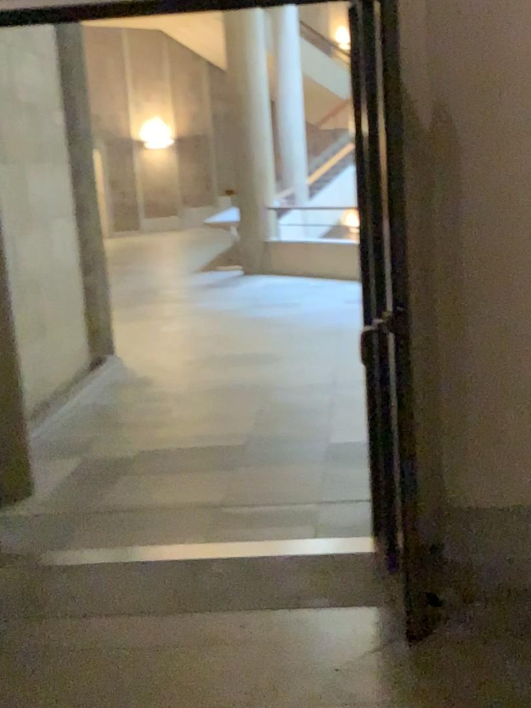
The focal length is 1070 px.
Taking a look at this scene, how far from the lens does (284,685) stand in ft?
10.4

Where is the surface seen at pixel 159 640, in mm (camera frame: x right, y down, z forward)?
(-347, 947, 3541)

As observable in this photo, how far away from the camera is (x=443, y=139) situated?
349cm

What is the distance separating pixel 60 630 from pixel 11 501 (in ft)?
4.65

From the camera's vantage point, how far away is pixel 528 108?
3.21m

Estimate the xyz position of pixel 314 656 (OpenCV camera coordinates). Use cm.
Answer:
(15, 95, 335)

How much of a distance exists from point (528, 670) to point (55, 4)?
2.89 m

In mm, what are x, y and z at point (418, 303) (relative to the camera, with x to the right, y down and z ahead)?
(513, -171, 3558)

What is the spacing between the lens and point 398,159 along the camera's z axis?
3.24 meters

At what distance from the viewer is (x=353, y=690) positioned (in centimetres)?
311

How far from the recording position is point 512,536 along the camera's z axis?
3625 mm

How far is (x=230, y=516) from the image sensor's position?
4.66 m

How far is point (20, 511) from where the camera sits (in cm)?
489

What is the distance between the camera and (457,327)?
3519mm
